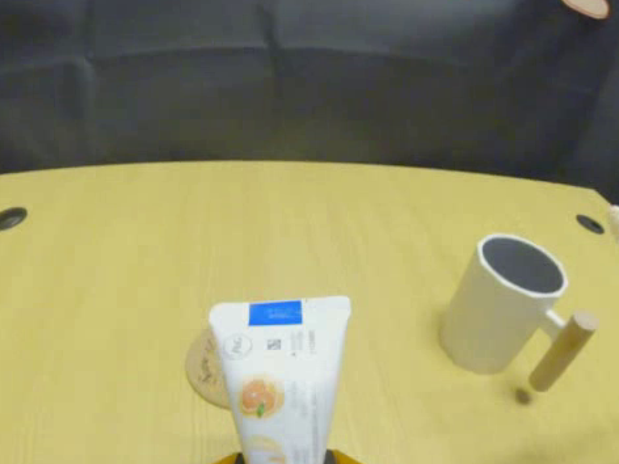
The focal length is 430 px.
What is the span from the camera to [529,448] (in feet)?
0.838

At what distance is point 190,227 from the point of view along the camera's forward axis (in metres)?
0.477

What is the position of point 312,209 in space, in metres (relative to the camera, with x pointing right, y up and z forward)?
(0.004, 0.034, 0.540)

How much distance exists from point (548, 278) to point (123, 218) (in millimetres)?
470

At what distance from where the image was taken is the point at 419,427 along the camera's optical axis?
0.270 m

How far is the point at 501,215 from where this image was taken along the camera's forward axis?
0.594 m

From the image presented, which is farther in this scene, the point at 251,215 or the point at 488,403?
the point at 251,215

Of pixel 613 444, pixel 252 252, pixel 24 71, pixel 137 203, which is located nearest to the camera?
pixel 613 444

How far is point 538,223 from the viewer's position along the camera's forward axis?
1.941ft

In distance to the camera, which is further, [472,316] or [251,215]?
[251,215]

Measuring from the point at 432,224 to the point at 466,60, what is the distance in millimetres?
414

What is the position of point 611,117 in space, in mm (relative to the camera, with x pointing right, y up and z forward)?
(591, 282, 639)

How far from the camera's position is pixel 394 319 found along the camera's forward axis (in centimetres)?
37.4

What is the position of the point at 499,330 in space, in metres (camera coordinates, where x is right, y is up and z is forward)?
(0.150, -0.083, 0.297)

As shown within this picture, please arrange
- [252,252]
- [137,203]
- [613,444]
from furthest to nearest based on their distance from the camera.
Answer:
1. [137,203]
2. [252,252]
3. [613,444]

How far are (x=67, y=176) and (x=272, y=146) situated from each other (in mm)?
368

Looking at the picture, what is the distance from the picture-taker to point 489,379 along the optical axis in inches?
12.53

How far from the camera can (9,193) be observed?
0.536 metres

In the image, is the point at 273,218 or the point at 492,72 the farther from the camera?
the point at 492,72

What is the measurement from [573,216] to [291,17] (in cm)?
61.9

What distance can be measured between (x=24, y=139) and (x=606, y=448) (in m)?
1.031

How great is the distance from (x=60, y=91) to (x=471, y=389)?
824 mm

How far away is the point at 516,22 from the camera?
24.77 inches
